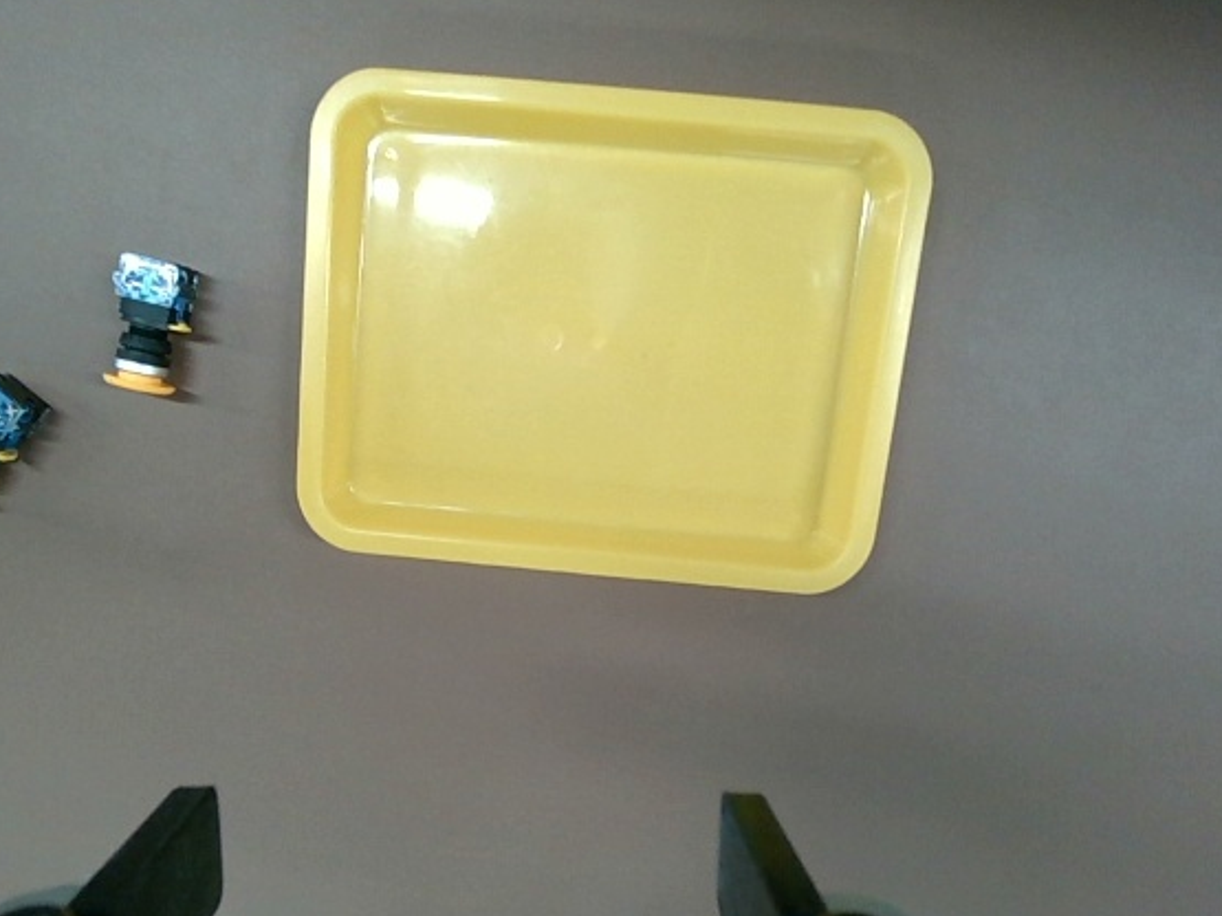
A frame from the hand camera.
Is the gripper opening of 50 cm wide enough to fit around the yellow tray at x=326, y=322?
yes
which direction does the yellow tray at x=326, y=322 have to move sideways to be centered in the pic?
right
